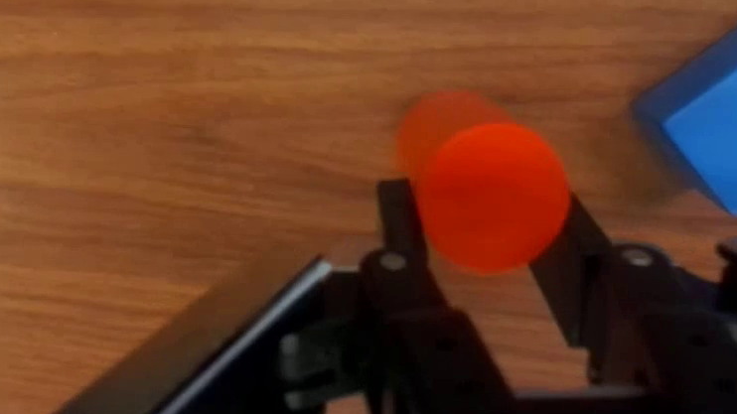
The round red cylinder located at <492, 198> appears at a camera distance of 151mm.
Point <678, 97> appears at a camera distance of 175mm.
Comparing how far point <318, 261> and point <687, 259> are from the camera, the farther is point <687, 259>.
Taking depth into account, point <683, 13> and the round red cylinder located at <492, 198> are 82mm apart.
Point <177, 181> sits 214mm from the camera.
